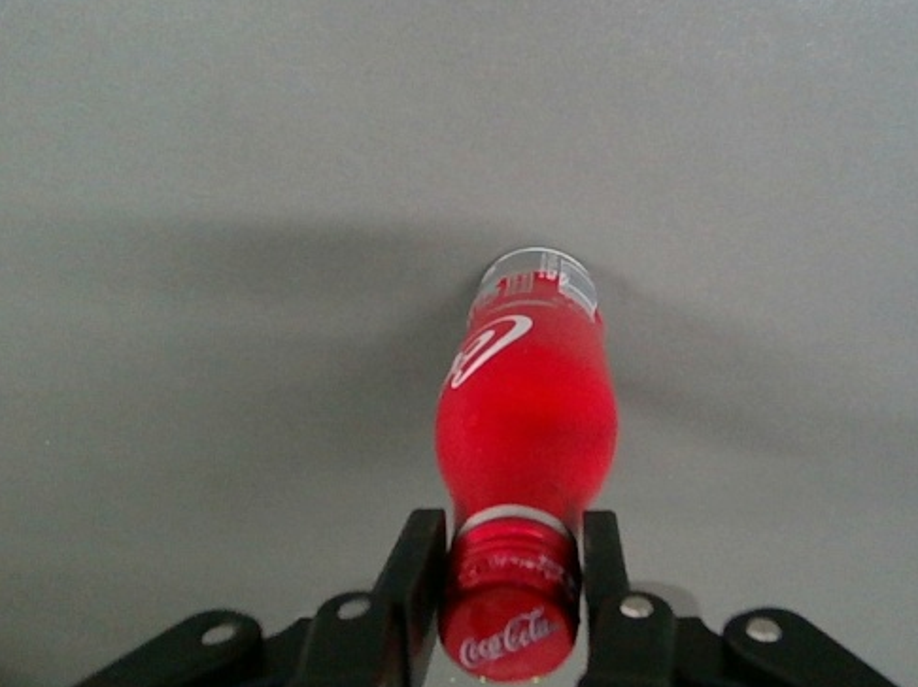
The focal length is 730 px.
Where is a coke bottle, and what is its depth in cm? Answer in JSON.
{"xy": [522, 412], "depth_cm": 16.7}
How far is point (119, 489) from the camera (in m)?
0.34
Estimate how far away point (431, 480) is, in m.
0.33
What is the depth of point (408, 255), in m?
0.30
